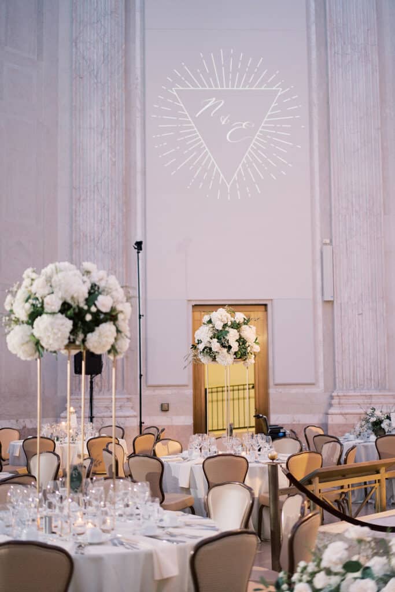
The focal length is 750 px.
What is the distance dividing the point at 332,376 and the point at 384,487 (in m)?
6.82

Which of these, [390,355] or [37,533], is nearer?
[37,533]

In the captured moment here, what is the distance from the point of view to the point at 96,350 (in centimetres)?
427

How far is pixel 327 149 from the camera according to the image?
1342 centimetres

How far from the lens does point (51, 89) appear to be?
13.1 metres

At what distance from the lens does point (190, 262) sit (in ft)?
42.7

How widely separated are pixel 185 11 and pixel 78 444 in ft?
26.5

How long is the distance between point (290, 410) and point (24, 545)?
9775 mm

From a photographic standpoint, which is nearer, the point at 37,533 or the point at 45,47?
the point at 37,533

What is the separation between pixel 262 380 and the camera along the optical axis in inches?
522

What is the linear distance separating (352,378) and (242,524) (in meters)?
8.42

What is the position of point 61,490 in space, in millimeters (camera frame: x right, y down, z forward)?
(-824, 1180, 4535)

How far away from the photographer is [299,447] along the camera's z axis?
8859 mm

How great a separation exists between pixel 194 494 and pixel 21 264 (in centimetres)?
617

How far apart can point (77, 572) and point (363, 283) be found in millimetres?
10028

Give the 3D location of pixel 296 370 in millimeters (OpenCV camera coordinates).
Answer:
(1734, 1306, 13039)

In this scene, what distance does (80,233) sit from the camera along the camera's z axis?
1273cm

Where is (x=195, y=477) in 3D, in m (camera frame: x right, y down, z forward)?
(-0.02, 1.86, 7.66)

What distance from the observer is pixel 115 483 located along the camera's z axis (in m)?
4.82

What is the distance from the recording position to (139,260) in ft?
42.2
